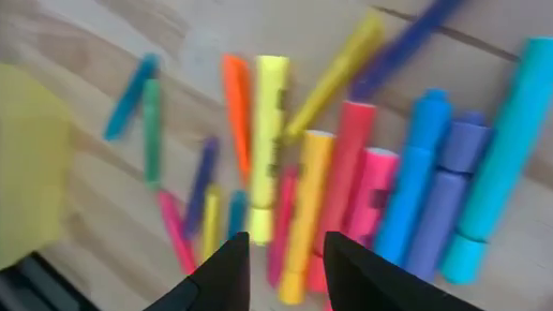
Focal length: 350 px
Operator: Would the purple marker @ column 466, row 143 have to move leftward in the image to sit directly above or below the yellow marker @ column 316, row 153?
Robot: yes
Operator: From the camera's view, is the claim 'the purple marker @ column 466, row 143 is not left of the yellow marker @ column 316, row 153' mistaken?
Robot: no
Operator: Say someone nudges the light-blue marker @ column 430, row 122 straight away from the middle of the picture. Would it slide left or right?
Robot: right
